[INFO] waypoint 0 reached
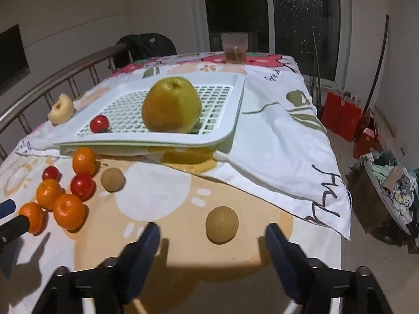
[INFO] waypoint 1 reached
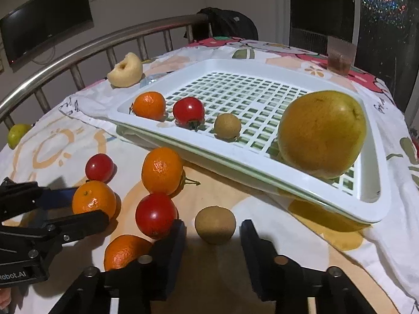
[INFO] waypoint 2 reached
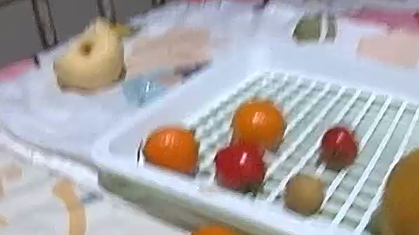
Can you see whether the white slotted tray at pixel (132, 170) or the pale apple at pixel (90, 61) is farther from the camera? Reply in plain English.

Between the white slotted tray at pixel (132, 170) and the pale apple at pixel (90, 61), the more distant from the lens is the pale apple.

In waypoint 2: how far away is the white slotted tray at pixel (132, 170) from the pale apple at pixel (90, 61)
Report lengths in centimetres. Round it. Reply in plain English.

From the pale apple at pixel (90, 61) to the white slotted tray at pixel (132, 170) it is 23cm.

